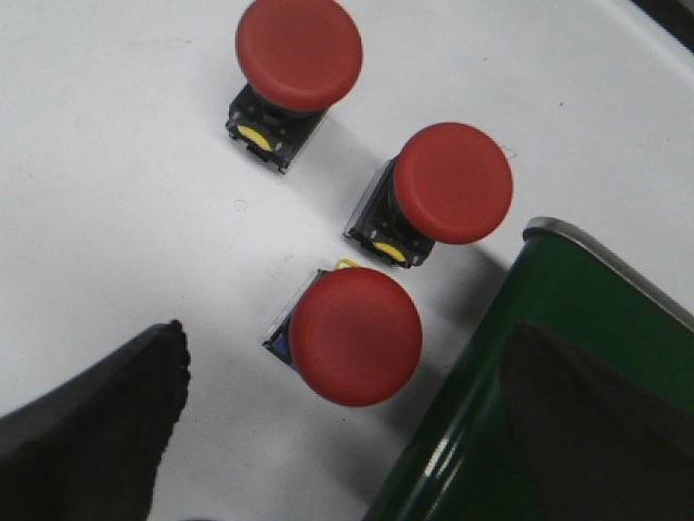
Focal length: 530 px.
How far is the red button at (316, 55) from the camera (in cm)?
15.9
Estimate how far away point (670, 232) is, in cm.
26.7
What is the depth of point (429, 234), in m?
0.162
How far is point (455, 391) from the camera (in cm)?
16.4
